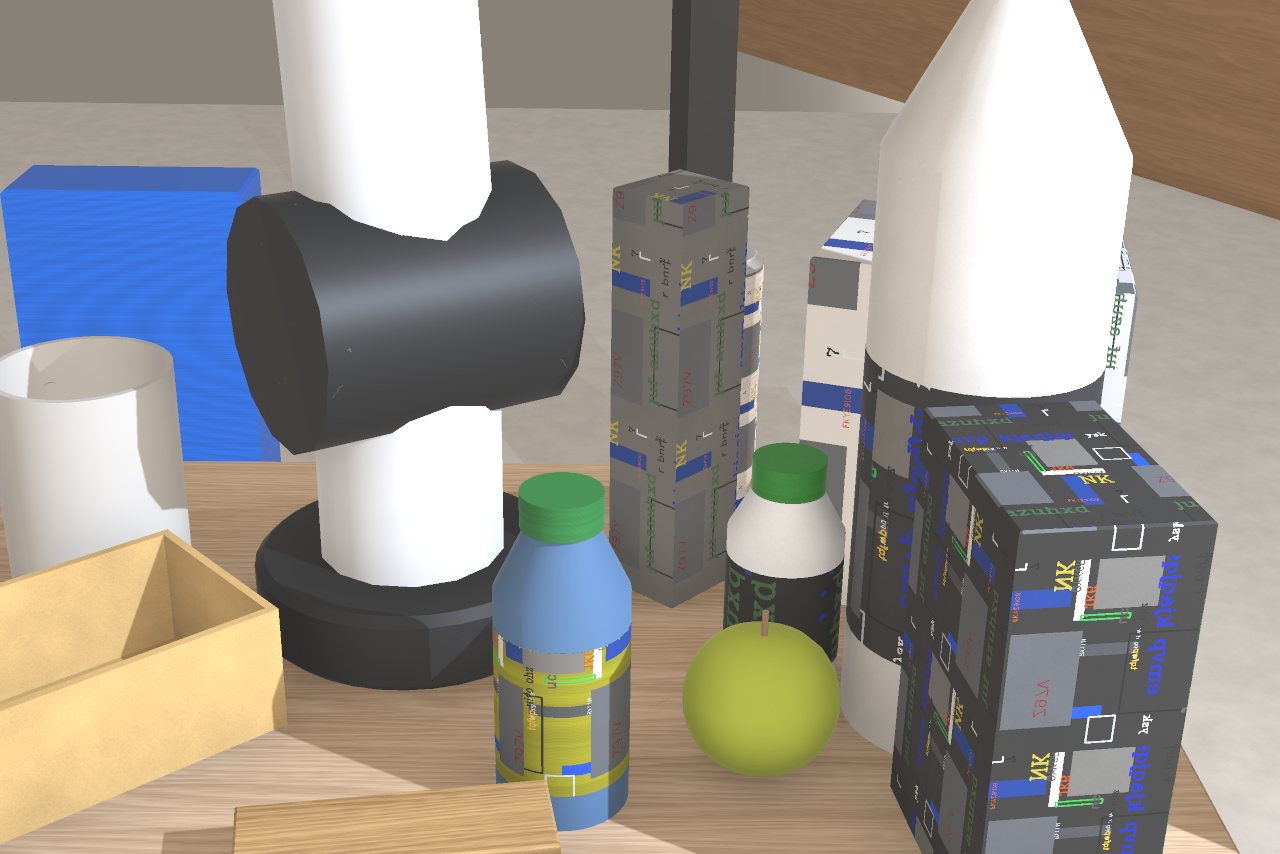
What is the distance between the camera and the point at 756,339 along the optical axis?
821mm

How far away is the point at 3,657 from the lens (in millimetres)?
680

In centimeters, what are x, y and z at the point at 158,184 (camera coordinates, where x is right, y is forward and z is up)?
(-54.3, 192.5, 27.4)

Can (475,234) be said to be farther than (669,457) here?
No

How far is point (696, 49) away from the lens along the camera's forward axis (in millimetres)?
1981

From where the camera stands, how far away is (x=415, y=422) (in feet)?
2.24

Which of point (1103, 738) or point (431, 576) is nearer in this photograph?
point (1103, 738)

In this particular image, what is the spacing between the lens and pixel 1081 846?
54.8cm

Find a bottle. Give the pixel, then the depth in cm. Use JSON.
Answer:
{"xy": [563, 653], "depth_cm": 58.9}

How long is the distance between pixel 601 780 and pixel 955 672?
0.14m

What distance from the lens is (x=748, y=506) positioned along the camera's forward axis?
2.226 feet

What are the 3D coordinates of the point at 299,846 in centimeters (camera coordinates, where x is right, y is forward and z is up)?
(-11.4, 57.1, -14.0)

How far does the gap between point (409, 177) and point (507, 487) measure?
265 millimetres

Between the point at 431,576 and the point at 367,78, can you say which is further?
the point at 431,576

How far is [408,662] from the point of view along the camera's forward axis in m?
0.69

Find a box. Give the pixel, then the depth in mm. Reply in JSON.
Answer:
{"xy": [676, 378], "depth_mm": 724}

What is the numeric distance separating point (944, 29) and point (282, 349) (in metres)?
4.70

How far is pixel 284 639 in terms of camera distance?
0.71 meters

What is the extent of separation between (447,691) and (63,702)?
0.16m
